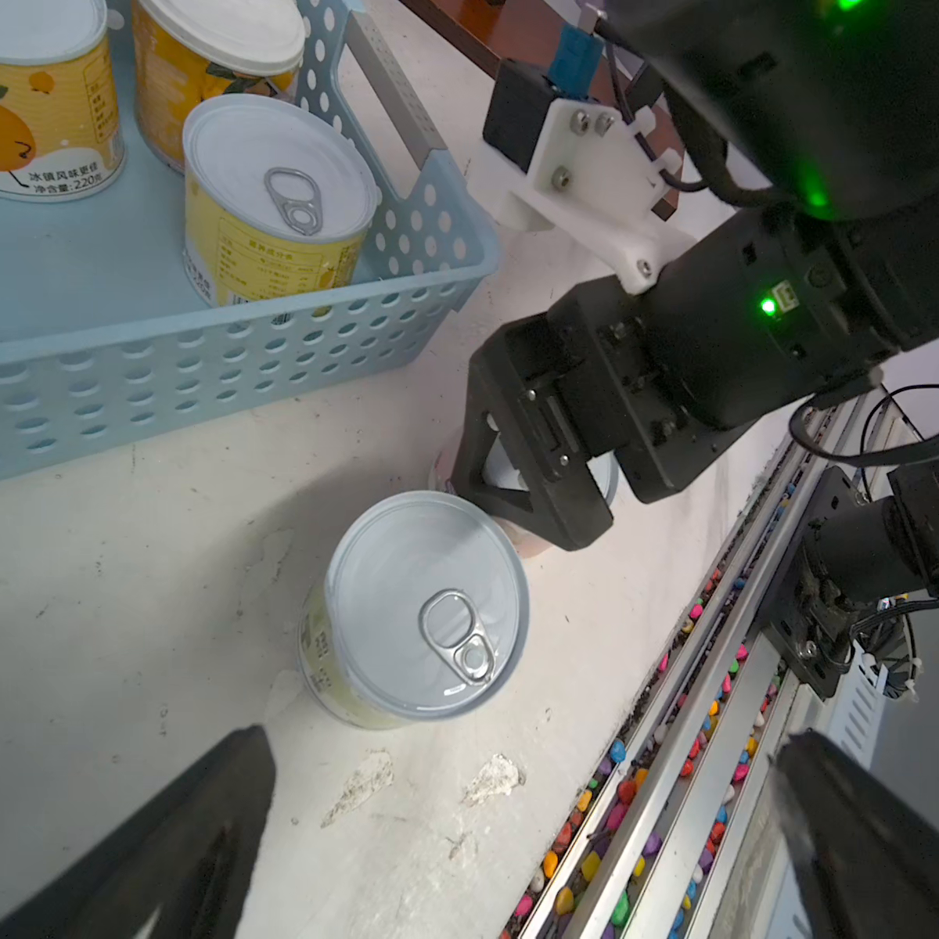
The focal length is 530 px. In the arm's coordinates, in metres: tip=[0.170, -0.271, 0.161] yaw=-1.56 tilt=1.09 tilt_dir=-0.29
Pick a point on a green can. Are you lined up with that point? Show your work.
Green can: pixel (426, 606)
Spot straight below the gripper: (345, 782)
Offset right in the picture ≈ 0.006 m
Offset up in the picture ≈ 0.049 m
Picture right, in the arm's axes = (cos(yaw), sin(yaw)) = (cos(-1.56), sin(-1.56)) = (0.011, -1.000)
Picture up, in the arm's axes = (-sin(yaw), cos(yaw)) = (1.000, 0.011)
Move = offset right · picture right + offset up · picture up = 0.006 · (0.011, -1.000) + 0.049 · (1.000, 0.011) = (0.049, -0.005) m
Goal = tip + move = (0.170, -0.271) + (0.049, -0.005) = (0.219, -0.276) m
Distance to move = √(0.049² + (-0.005)²) = 0.049 m
Lined up (within 0.02 m)? 0.049 ≥ 0.02, so no
